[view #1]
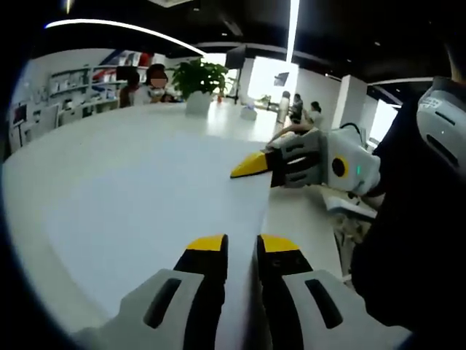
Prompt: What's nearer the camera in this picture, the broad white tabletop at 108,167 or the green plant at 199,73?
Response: The broad white tabletop.

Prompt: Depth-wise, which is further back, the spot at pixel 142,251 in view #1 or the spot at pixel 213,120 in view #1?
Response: The spot at pixel 213,120 in view #1.

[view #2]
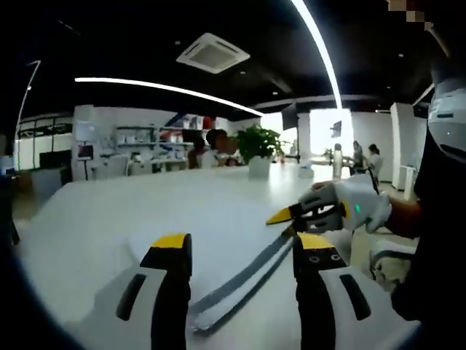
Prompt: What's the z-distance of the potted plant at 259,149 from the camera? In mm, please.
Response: ~909 millimetres.

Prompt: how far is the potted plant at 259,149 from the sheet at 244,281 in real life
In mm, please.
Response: ~812 millimetres.

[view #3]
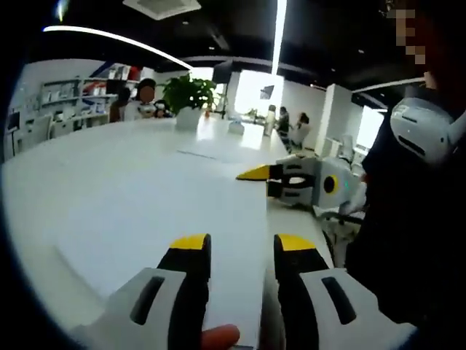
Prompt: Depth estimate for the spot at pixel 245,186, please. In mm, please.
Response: ~208 millimetres.

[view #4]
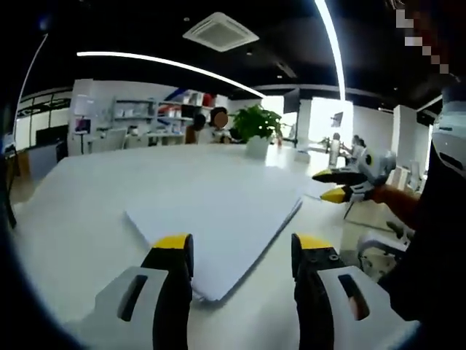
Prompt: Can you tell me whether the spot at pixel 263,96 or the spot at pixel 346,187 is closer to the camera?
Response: The spot at pixel 346,187.

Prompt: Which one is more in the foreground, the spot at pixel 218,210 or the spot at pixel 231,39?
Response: The spot at pixel 218,210.

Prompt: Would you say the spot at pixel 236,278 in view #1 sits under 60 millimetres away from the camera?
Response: No.

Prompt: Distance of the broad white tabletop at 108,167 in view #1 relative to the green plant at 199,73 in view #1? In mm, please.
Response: ~668 millimetres.

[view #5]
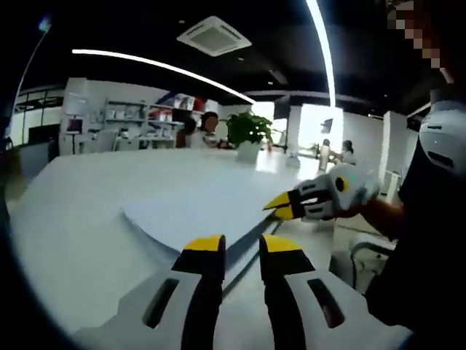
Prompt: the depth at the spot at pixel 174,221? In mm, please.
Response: ~200 millimetres.

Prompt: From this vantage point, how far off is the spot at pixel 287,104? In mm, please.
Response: ~2032 millimetres.

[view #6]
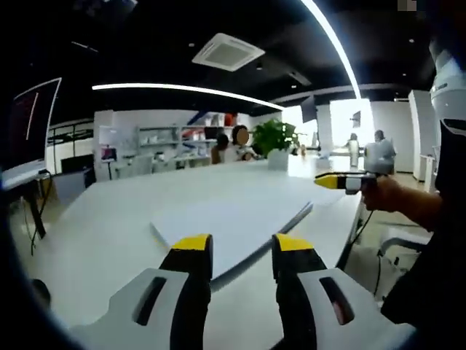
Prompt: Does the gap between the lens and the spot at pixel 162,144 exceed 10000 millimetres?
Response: No.

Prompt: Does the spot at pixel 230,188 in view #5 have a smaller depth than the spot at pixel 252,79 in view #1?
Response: Yes.

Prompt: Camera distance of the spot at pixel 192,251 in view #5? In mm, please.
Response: ~85 millimetres.

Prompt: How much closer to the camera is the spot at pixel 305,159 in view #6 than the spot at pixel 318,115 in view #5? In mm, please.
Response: 3362 millimetres.

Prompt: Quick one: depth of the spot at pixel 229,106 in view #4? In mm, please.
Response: ~6447 millimetres.

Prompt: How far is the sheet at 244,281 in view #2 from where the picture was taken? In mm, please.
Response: ~145 millimetres.

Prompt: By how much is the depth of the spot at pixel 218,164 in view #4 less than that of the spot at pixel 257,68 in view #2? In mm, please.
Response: 2208 millimetres.

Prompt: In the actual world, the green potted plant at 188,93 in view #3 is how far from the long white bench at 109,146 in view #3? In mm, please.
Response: ~496 millimetres.

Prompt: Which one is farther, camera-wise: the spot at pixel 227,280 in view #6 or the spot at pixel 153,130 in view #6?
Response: The spot at pixel 153,130 in view #6.

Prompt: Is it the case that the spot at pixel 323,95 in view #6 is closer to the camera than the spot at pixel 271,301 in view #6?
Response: No.

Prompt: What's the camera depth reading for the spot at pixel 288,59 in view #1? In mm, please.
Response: ~4044 millimetres.

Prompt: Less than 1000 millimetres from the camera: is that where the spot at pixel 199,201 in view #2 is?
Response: Yes.

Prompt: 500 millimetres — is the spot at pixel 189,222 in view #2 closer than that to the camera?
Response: Yes.

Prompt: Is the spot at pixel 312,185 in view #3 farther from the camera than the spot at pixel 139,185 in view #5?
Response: No.

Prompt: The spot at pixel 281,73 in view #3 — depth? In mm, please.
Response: ~4816 millimetres.

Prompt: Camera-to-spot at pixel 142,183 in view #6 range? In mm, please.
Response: ~698 millimetres.

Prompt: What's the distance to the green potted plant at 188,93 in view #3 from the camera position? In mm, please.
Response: ~705 millimetres.

